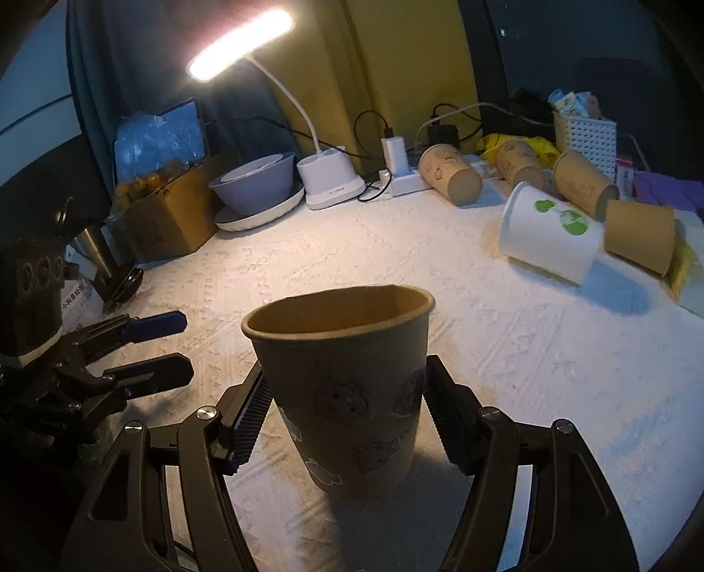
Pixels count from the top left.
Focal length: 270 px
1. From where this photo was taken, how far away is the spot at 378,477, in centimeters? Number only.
8.9
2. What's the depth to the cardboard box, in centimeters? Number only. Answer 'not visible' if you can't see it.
36.0
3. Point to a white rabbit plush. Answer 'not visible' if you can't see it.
not visible
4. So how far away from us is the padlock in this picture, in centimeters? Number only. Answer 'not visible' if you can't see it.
not visible
